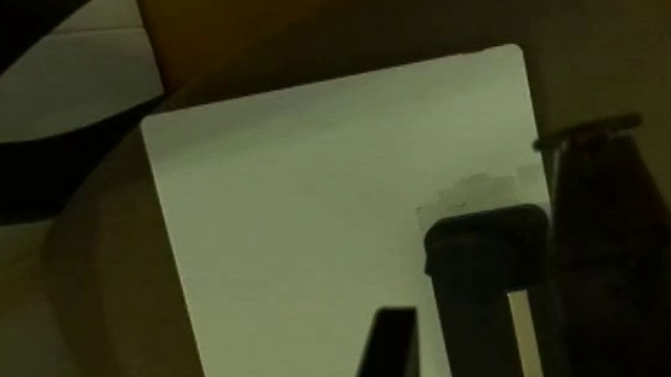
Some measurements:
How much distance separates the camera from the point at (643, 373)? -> 5.0in.
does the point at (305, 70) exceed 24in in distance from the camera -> No.
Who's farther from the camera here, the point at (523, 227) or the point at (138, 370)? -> The point at (138, 370).
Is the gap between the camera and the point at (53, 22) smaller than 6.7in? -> No.
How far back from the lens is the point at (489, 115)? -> 16.3in.
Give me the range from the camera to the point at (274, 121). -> 17.6in.
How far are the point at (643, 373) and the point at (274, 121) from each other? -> 13.2in.
